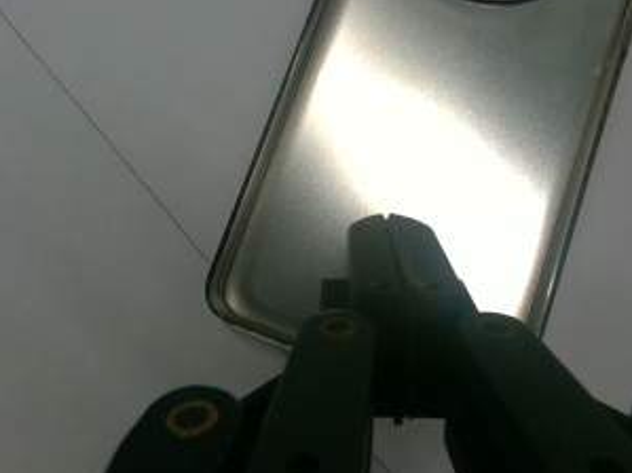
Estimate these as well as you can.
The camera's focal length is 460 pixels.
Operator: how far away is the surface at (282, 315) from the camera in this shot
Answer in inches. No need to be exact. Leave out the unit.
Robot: 5
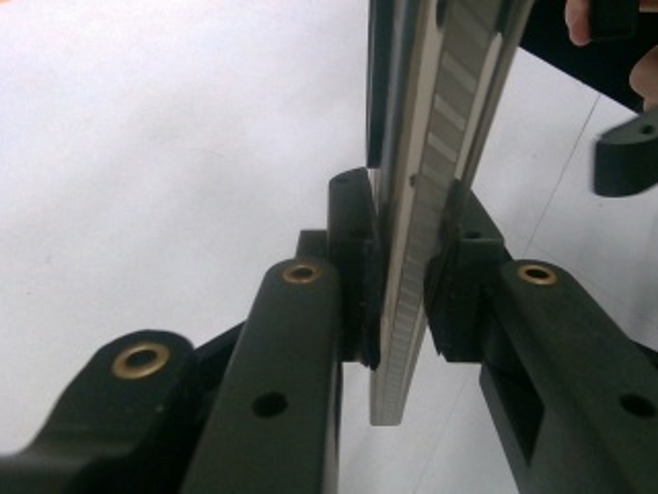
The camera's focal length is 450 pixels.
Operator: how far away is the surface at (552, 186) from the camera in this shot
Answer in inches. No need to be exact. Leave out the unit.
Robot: 14
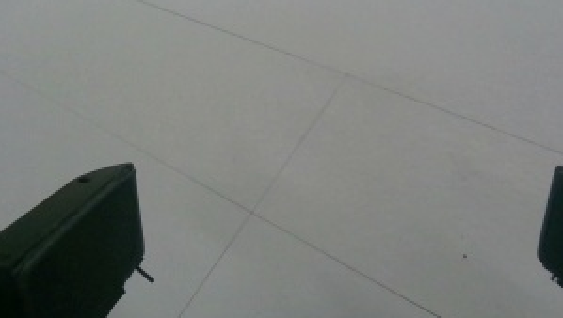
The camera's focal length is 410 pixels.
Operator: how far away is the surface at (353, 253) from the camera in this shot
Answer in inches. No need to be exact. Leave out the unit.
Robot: 7
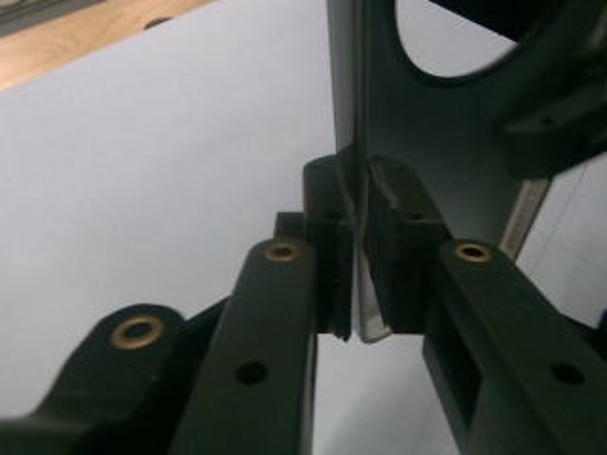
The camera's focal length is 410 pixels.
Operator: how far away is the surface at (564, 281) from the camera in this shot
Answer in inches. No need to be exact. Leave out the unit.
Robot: 11
